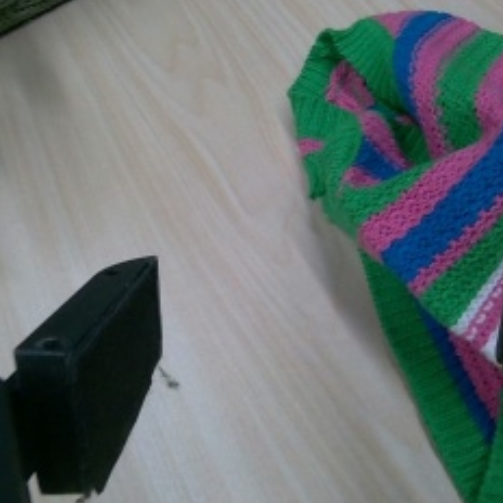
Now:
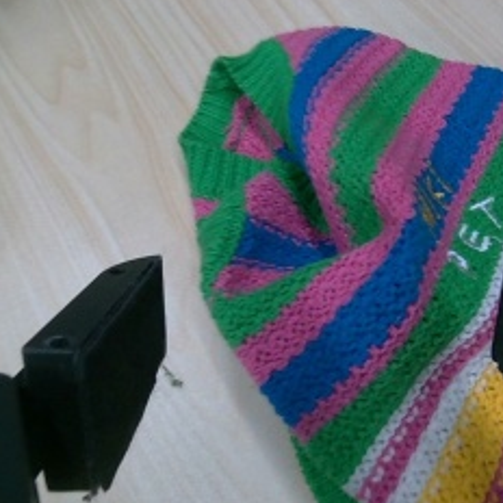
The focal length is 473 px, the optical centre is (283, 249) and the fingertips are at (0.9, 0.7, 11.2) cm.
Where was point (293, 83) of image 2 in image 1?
[394, 44]
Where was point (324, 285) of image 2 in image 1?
[436, 174]
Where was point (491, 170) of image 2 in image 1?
out of view
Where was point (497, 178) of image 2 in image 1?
out of view
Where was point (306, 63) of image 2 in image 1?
[404, 30]
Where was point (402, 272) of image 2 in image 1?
out of view
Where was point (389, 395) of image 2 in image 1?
[490, 256]
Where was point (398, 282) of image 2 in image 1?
[502, 161]
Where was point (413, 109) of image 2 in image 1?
[490, 70]
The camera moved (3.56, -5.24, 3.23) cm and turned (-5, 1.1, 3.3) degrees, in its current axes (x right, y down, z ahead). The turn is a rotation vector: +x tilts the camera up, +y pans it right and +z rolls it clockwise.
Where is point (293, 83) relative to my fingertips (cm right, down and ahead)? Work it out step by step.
Same point in image 1: (394, 44)
Lens distortion: small
Corrected for the turn = (394, 44) rotated by (5, -1.1, -3.3) degrees = (375, -12)
Shift in y = -12 − 83 = -95 px
Pixels from centre = -12 − 249 = -261 px
Depth = (focal length × move down − pixels from centre × move ahead) ÷ shift = (473 × (-5.24) − (-261) × 3.23) ÷ (-95) = (-2478.52 − (-843.03)) ÷ (-95) = -1635.49 ÷ (-95) = 17.2 cm
Right of the camera = (x − centre x) × depth ÷ focal length = (293 − 283) × 17.2 ÷ 473 = 0.4 cm
Down from the camera = (y − centre y) × depth ÷ focal length = (83 − 249) × 17.2 ÷ 473 = -6.0 cm
From the fingertips = (right, down, depth) − fingertips = (0.4, -6.0, 17.2) − (0.9, 0.7, 11.2) = (-0.5, -6.7, 6.0) cm
Would the fingertips close on that exact spot? no
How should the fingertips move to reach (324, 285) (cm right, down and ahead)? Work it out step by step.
Same point in image 1: (436, 174)
Lens distortion: small
Corrected for the turn = (436, 174) rotated by (5, -1.1, -3.3) degrees = (423, 123)
Shift in y = 123 − 285 = -162 px
Pixels from centre = 123 − 249 = -126 px
Depth = (focal length × move down − pixels from centre × move ahead) ÷ shift = (473 × (-5.24) − (-126) × 3.23) ÷ (-162) = (-2478.52 − (-406.98)) ÷ (-162) = -2071.54 ÷ (-162) = 12.8 cm
Right of the camera = (x − centre x) × depth ÷ focal length = (324 − 283) × 12.8 ÷ 473 = 1.1 cm
Down from the camera = (y − centre y) × depth ÷ focal length = (285 − 249) × 12.8 ÷ 473 = 1.0 cm
From the fingertips = (right, down, depth) − fingertips = (1.1, 1.0, 12.8) − (0.9, 0.7, 11.2) = (0.2, 0.3, 1.6) cm
Would the fingertips close on that exact spot? maybe
